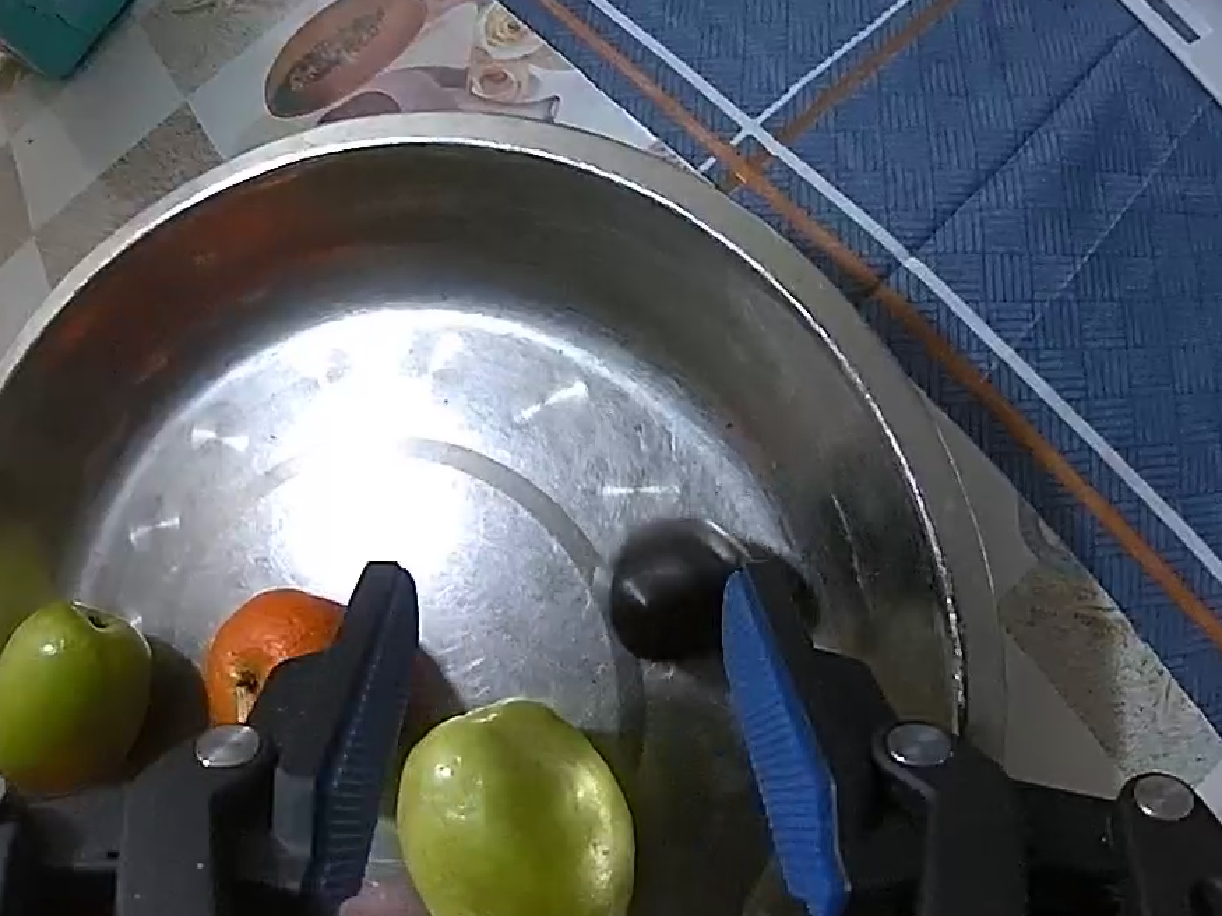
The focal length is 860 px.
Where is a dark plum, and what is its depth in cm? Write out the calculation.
Pixel: (669, 594)
Edges: (651, 659), (691, 518)
Size in the image = √((691 - 651)² + (659 - 518)²) = 147 px
True size ≈ 2.6 cm
Depth = focal length · true size / size in the image = 860 · 2.6 / 147 = 15.2 cm
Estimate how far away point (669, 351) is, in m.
0.168
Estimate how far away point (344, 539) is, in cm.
17.9
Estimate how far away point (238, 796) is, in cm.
6.9
